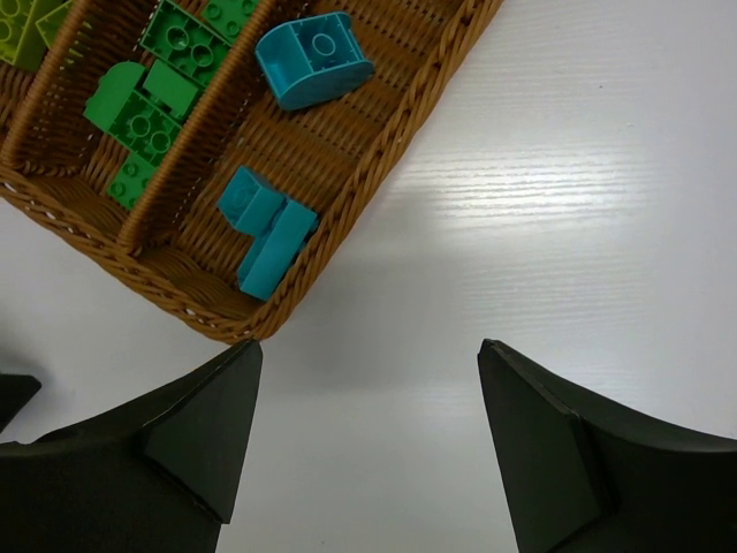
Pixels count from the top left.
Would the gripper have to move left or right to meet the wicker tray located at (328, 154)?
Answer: Left, as far as I can tell.
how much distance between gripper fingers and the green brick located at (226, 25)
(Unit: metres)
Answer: Close to 0.240 m.
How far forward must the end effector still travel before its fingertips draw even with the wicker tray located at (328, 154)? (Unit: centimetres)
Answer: 17.9 cm ahead.
